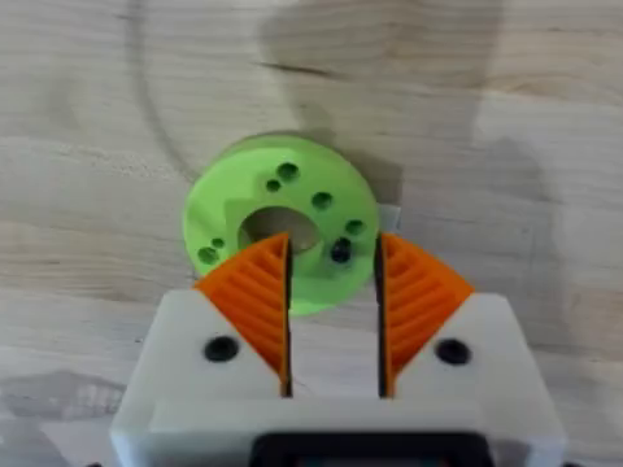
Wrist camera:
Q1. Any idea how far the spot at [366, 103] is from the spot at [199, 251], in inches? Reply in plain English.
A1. The estimated distance from the spot at [199, 251] to the spot at [366, 103] is 4.0 inches.

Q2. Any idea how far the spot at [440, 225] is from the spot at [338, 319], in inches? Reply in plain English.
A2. The estimated distance from the spot at [338, 319] to the spot at [440, 225] is 3.1 inches.

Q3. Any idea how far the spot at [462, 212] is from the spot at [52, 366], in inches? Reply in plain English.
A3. The estimated distance from the spot at [52, 366] to the spot at [462, 212] is 10.2 inches.

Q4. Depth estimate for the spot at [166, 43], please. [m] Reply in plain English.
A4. The camera is separated from the spot at [166, 43] by 0.192 meters.

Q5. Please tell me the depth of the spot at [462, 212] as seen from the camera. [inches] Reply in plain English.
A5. Along the camera's viewing axis, the spot at [462, 212] is 8.7 inches out.

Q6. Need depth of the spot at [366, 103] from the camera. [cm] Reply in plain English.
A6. Measured from the camera, the spot at [366, 103] is 19.7 centimeters away.

